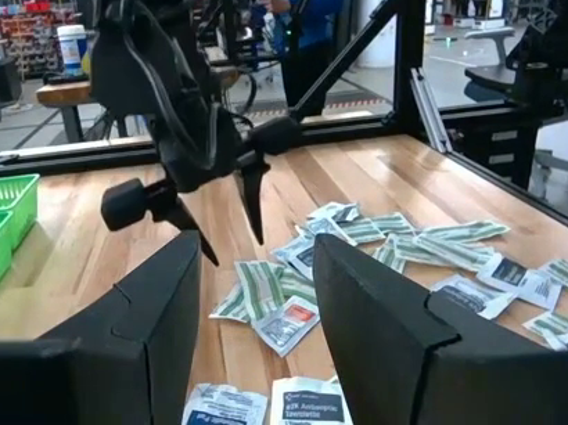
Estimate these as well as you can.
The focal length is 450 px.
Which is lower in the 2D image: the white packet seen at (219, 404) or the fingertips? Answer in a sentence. The white packet seen at (219, 404) is lower in the 2D image.
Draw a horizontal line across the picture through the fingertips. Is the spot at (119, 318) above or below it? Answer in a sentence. In the picture, the spot at (119, 318) is below the fingertips.
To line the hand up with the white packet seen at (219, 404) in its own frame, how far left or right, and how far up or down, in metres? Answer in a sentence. To center the white packet seen at (219, 404) on the tool axis, the gripper moves 0.014 m left and 0.183 m down.
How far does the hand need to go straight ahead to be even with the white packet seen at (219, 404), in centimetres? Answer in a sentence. Moving straight along its axis, the tool tip reaches the level of the white packet seen at (219, 404) after 12.9 cm.
